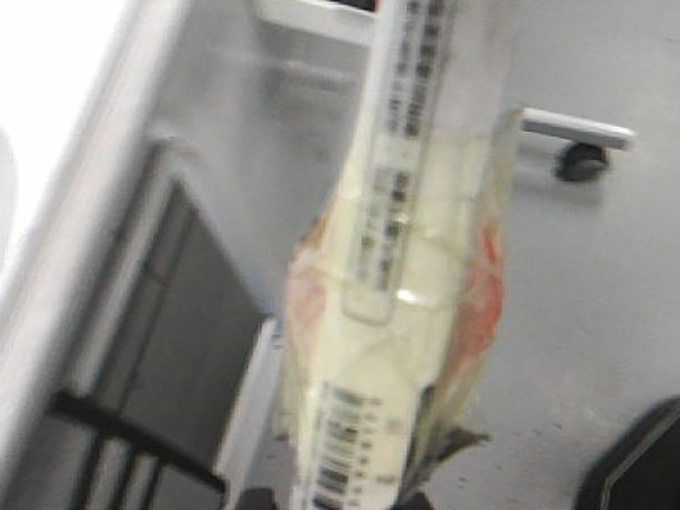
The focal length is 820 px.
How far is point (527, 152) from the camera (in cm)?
117.8
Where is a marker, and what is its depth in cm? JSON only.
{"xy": [395, 277], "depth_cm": 8.7}
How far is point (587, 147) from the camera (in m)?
1.145
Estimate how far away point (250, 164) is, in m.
0.504
